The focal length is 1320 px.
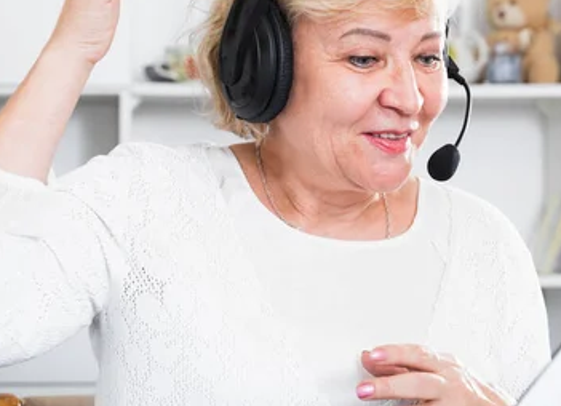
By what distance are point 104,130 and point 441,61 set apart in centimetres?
168

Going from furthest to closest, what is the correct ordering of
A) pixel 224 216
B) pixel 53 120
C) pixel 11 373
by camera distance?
pixel 11 373 > pixel 224 216 > pixel 53 120

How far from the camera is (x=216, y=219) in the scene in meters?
1.42

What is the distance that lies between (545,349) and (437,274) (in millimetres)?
147

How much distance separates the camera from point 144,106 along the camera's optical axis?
3.03 meters

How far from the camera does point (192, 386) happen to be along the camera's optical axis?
1333 mm

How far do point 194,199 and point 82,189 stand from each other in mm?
130

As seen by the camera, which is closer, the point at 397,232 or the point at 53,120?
the point at 53,120

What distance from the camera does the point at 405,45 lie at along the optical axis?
1.38 m

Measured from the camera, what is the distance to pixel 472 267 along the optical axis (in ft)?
4.81

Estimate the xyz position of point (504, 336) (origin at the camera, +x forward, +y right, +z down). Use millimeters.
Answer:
(1438, 244, 146)

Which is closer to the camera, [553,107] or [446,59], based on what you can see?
[446,59]

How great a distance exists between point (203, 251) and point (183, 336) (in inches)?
3.8

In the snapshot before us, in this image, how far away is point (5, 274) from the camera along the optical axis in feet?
3.94

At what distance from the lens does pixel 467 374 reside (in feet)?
3.86

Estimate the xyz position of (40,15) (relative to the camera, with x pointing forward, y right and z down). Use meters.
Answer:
(2.73, -0.49, -0.39)

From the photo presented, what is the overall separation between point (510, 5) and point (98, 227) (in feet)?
5.80

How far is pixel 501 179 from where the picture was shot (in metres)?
3.06

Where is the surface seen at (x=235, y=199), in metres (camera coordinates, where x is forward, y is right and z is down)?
(1.46, -0.05, 0.00)

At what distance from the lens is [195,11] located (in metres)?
3.00

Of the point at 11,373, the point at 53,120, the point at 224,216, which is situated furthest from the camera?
the point at 11,373

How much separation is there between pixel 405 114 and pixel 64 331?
42cm

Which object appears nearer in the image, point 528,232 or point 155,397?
point 155,397
